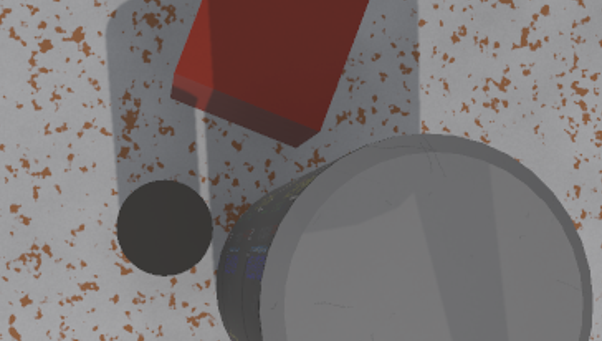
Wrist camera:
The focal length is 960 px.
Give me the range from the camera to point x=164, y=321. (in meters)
0.291
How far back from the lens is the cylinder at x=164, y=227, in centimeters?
24.8
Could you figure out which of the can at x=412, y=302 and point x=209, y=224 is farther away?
point x=209, y=224
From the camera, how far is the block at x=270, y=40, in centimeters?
26.1
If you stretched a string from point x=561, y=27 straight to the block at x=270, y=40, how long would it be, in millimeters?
110
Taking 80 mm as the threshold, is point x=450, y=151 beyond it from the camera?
yes
